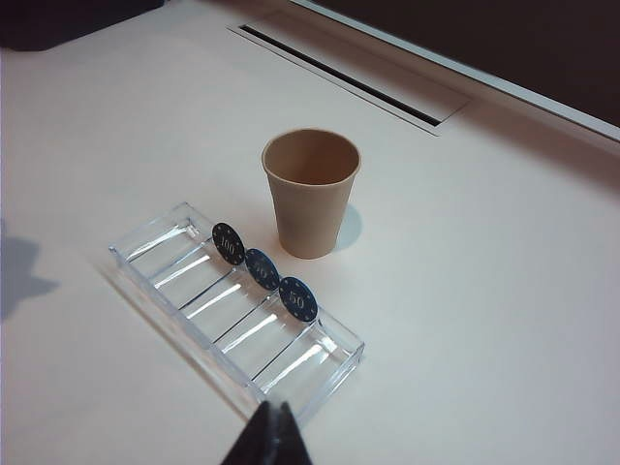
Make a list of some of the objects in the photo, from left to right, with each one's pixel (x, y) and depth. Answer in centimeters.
- black poker chip: [227, 241]; 36.4 cm
- clear plastic chip tray: [239, 332]; 33.5 cm
- black poker chip: [261, 267]; 34.7 cm
- black poker chip: [294, 294]; 33.1 cm
- brown paper cup: [310, 172]; 37.5 cm

